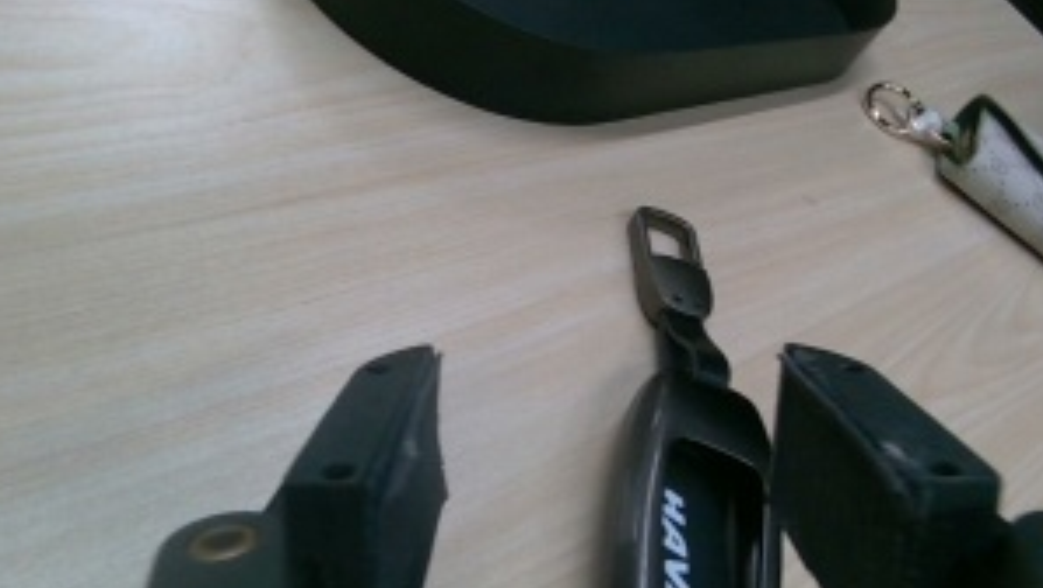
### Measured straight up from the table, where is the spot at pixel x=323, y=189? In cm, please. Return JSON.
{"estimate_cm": 0.0}

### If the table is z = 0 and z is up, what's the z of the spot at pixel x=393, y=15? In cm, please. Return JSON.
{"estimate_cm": 1.6}

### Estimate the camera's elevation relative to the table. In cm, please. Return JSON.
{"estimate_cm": 14.2}

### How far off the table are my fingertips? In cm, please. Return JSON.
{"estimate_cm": 5.7}

